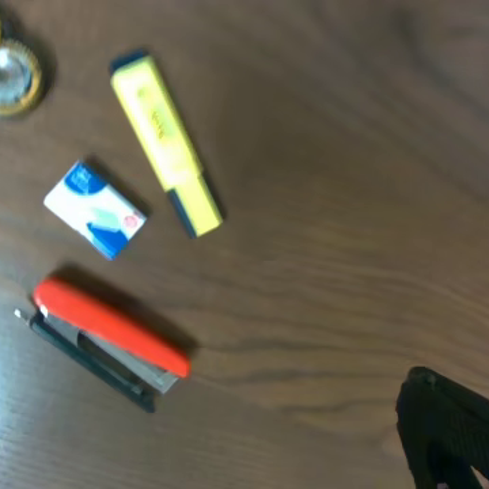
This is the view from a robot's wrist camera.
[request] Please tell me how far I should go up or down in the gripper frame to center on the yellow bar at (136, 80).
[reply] 5.0cm up
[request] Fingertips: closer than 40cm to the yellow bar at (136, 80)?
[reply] yes
